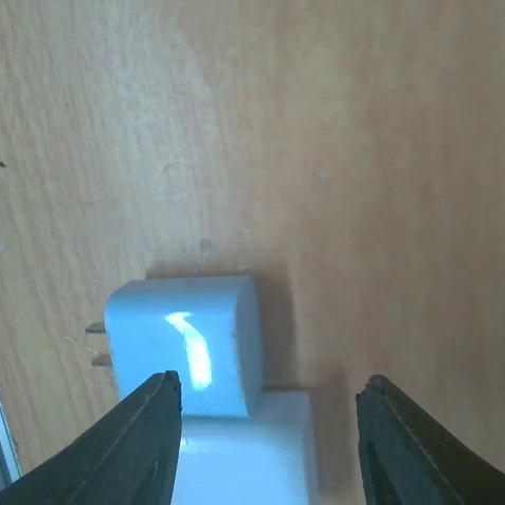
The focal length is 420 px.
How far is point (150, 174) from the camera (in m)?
0.137
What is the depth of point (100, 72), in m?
0.132
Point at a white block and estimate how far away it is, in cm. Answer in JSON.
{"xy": [194, 326], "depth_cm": 12.0}
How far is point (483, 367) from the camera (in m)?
0.135
